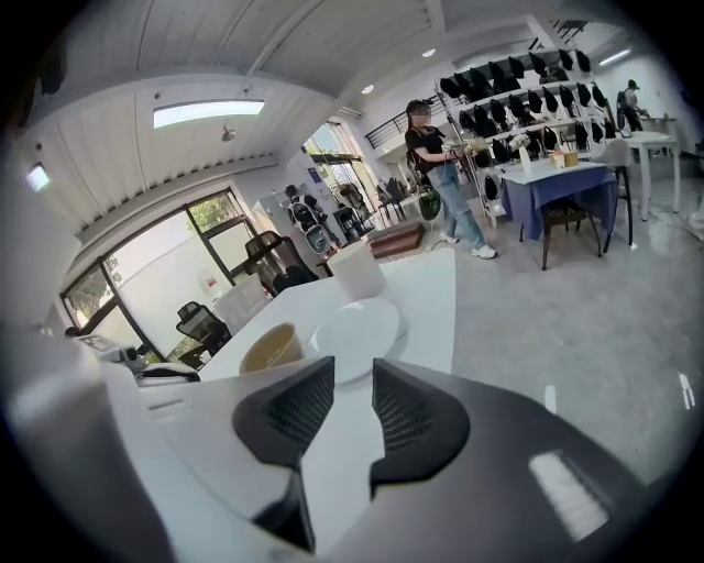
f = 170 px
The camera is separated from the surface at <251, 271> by 4.3 ft.
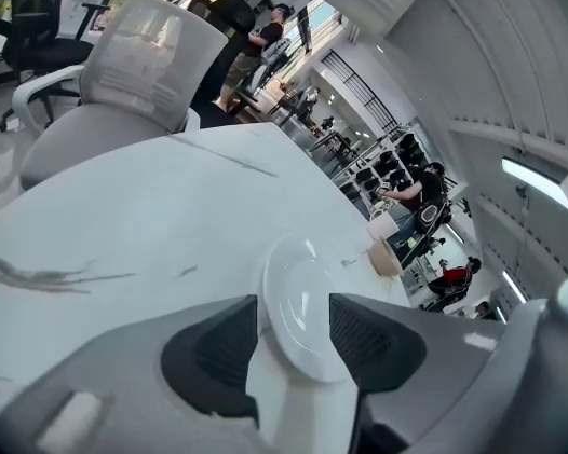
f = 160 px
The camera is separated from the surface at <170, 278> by 0.3 ft.
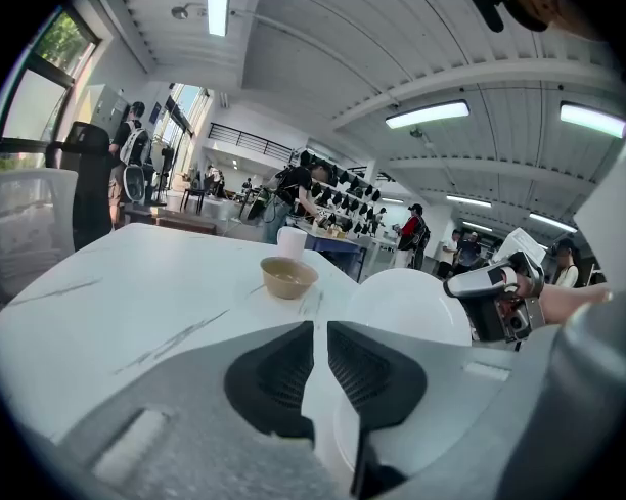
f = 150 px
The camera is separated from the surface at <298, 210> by 8.4 ft.
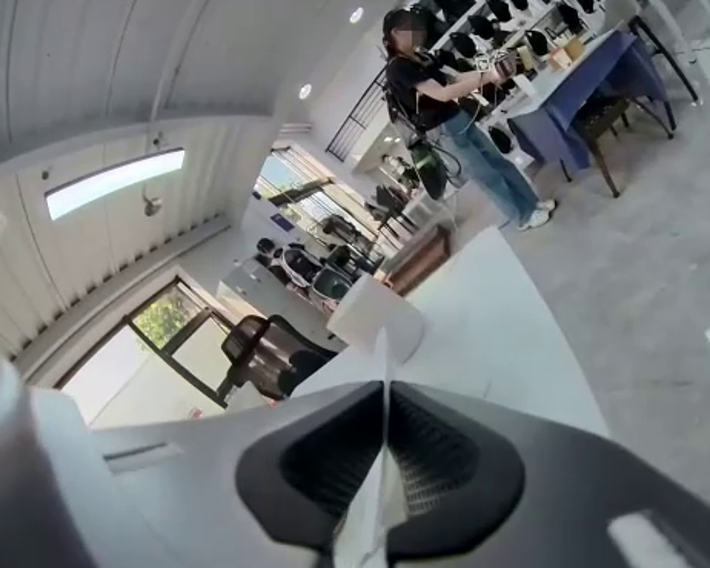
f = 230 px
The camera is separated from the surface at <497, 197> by 4.2 ft.
